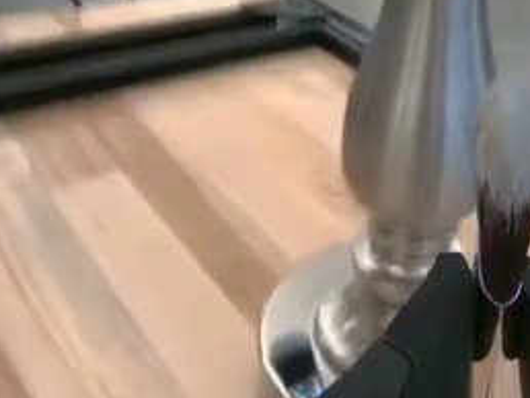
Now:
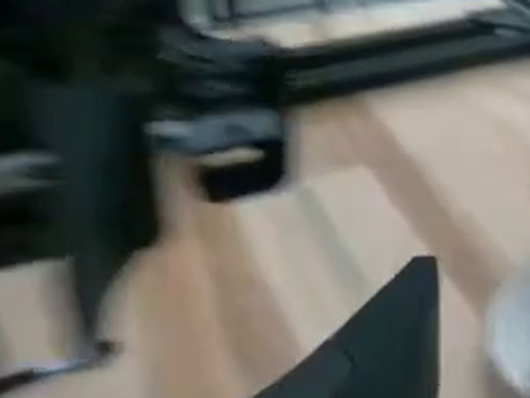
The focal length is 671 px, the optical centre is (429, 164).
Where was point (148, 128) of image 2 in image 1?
moved
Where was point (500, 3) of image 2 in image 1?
out of view
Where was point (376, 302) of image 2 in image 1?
on the gripper
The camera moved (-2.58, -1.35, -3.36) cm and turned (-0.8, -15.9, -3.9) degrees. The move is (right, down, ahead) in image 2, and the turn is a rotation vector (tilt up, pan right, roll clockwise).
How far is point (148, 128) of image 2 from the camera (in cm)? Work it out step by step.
Same point in image 1: it moved, so can't triangulate
Depth ≈ 20.5 cm
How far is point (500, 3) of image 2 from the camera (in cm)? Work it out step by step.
Same point in image 1: out of view, so can't triangulate
Depth ≈ 73.8 cm
